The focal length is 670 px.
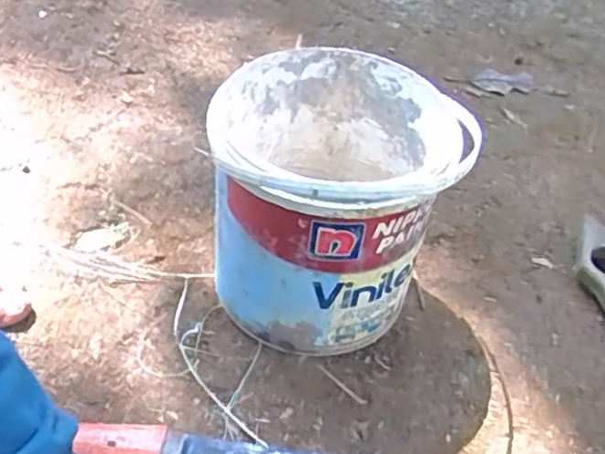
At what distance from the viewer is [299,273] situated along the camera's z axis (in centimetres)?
49.7

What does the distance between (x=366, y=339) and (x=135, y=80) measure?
0.451 m

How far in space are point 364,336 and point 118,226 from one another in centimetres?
26.1

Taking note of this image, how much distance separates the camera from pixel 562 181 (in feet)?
2.560

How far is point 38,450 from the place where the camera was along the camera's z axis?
292 millimetres

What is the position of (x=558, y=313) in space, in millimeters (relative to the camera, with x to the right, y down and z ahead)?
(239, 80, 627)

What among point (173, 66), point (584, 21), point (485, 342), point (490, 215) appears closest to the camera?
point (485, 342)

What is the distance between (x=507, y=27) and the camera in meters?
1.020

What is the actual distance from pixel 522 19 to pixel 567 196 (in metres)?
0.410

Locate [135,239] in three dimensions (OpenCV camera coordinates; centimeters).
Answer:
(-16.0, 1.2, 63.4)

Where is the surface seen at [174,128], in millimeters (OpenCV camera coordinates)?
(-146, -113, 756)

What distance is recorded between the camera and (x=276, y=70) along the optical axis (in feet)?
1.824

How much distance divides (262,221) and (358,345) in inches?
6.30

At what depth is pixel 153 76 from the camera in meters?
0.825

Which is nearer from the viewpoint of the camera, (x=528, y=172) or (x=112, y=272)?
(x=112, y=272)

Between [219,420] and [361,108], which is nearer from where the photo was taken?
[219,420]

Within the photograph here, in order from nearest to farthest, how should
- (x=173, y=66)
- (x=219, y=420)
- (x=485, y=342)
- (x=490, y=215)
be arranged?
(x=219, y=420) < (x=485, y=342) < (x=490, y=215) < (x=173, y=66)

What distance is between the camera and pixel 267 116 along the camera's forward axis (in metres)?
0.585

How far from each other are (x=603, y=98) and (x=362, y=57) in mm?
506

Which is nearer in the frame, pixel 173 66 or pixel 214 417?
pixel 214 417

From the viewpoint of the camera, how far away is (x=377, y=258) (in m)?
0.494

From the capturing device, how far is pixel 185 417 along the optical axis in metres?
0.510

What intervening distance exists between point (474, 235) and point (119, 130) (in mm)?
404
